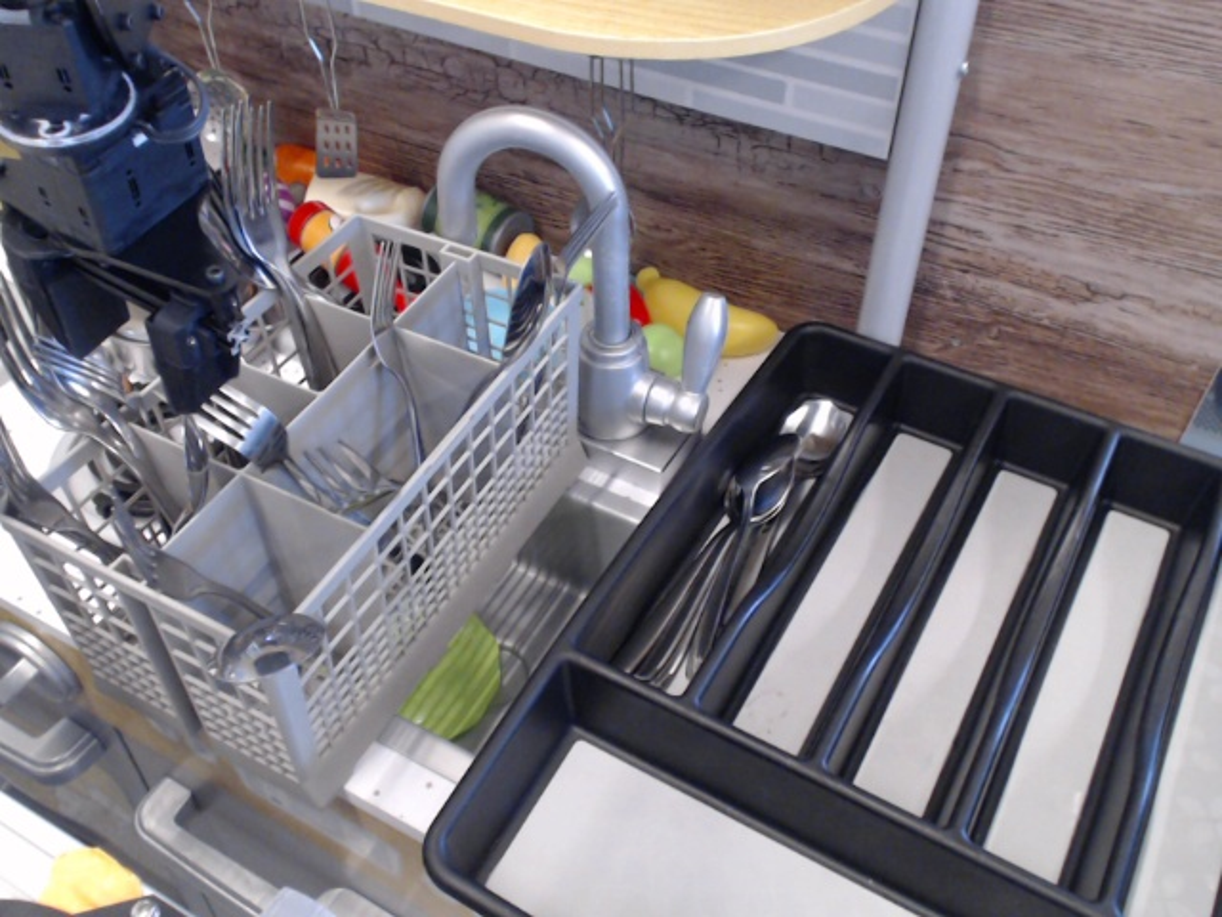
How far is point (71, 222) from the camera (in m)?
0.35
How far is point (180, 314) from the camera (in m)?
0.36
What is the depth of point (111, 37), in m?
0.31
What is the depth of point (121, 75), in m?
0.34
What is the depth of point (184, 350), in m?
0.36
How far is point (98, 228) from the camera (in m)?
0.35
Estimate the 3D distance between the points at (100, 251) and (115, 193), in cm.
2.0
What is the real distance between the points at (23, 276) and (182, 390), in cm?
6.6
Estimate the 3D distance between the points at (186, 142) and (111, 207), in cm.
3.2
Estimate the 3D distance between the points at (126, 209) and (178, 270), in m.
0.02
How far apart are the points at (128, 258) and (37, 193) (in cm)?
3.3
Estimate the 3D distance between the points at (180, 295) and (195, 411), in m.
0.05
